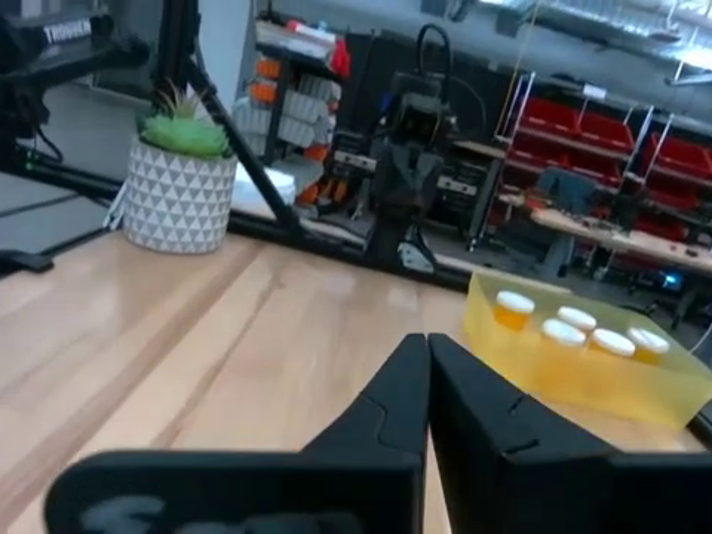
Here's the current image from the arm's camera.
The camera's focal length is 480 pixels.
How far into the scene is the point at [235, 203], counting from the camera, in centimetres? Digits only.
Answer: 80.5
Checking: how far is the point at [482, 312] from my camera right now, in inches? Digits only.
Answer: 21.7
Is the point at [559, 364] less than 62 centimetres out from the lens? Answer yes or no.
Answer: yes
